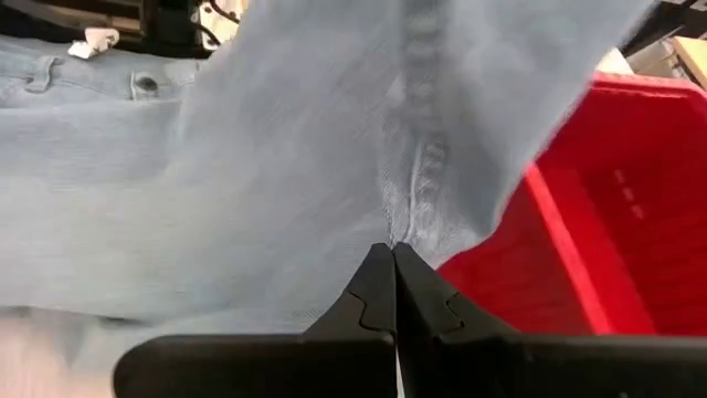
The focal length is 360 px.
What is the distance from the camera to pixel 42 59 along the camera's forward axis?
353mm

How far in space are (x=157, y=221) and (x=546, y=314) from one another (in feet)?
1.088

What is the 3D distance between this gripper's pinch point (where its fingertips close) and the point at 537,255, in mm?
215

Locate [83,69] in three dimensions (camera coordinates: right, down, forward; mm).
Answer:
(-285, -137, 369)

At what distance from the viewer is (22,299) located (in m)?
0.265

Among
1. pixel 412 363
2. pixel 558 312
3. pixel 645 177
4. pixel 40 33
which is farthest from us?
pixel 645 177

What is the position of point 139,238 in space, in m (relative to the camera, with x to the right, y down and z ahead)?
(-0.186, 0.032, 0.305)

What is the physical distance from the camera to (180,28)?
40.5 centimetres

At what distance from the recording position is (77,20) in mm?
388

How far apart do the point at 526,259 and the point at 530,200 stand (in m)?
0.050

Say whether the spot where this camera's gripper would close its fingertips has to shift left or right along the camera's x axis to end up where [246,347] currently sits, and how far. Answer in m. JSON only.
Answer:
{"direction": "left", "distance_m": 0.021}

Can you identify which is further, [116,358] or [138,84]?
[138,84]

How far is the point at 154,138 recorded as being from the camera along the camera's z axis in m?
0.347

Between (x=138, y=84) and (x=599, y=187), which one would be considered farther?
(x=599, y=187)

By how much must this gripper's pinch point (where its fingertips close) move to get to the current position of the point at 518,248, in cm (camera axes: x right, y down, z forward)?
(12.4, 2.1, 18.5)

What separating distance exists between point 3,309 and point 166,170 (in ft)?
0.510

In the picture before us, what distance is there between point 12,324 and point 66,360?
0.049 meters

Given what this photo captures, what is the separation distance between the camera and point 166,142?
0.347 meters

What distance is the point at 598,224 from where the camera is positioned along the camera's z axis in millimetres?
601

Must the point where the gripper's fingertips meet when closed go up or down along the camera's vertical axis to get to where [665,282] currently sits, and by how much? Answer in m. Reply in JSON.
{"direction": "down", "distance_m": 0.105}

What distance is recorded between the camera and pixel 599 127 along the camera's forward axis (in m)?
0.475

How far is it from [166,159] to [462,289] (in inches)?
12.63

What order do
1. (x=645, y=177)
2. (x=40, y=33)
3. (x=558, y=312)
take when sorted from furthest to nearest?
(x=645, y=177) → (x=40, y=33) → (x=558, y=312)

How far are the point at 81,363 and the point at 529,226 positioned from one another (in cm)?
36.1

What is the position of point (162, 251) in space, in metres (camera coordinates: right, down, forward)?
(-0.164, 0.043, 0.302)

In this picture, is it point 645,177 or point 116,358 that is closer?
point 116,358

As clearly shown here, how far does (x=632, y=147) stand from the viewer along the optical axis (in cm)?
53.6
